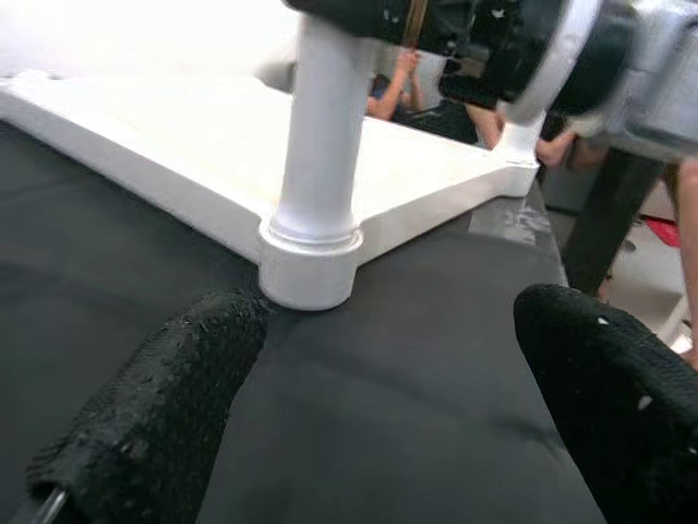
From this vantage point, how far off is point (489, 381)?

23.3 centimeters

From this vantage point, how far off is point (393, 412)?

20.6 centimeters

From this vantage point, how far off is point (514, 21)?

16.0 centimeters

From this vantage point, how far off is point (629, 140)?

17.4 centimeters

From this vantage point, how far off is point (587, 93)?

17.1 centimeters

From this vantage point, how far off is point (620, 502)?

6.8 centimeters

